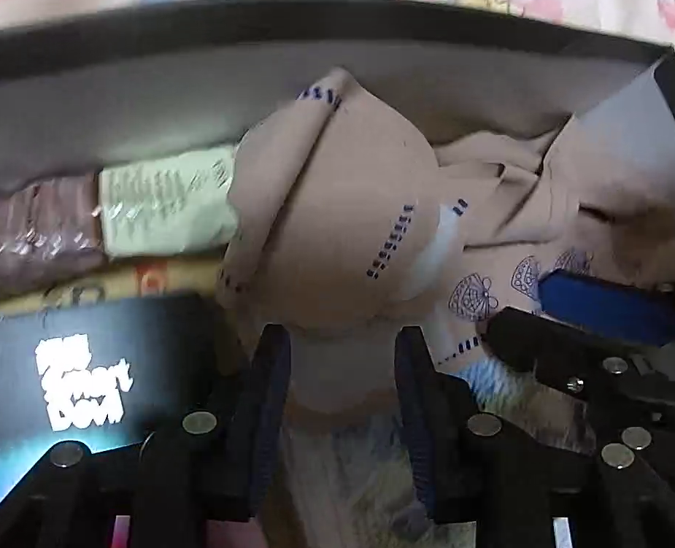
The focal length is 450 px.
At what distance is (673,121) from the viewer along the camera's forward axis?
14.0 cm

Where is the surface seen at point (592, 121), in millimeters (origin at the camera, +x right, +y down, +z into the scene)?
(119, -68, 176)

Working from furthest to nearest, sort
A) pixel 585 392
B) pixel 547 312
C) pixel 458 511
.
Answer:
pixel 547 312 > pixel 585 392 > pixel 458 511

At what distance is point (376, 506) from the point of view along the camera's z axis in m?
0.140

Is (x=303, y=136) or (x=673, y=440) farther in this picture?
(x=303, y=136)

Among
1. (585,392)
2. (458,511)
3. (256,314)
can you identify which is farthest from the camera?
(256,314)

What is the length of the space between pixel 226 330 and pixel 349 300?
3.8 centimetres

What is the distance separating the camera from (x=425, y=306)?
14.6 cm

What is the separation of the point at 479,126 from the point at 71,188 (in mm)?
151

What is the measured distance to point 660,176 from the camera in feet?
0.536

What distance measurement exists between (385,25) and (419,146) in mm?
40

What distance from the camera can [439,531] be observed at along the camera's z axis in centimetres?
14.3

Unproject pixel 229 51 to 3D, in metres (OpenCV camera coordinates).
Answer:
(-0.027, -0.055, 0.100)

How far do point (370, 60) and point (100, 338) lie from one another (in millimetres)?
109

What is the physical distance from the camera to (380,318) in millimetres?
141

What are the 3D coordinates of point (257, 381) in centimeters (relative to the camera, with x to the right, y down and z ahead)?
(-1.7, 2.4, 9.6)

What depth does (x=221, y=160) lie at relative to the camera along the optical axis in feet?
0.427

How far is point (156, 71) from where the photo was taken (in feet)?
0.323

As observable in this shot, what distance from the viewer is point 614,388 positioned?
92 mm

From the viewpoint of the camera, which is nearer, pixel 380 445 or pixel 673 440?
pixel 673 440

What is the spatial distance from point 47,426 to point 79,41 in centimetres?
10.2

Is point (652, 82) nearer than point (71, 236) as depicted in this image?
No

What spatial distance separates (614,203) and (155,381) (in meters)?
0.196
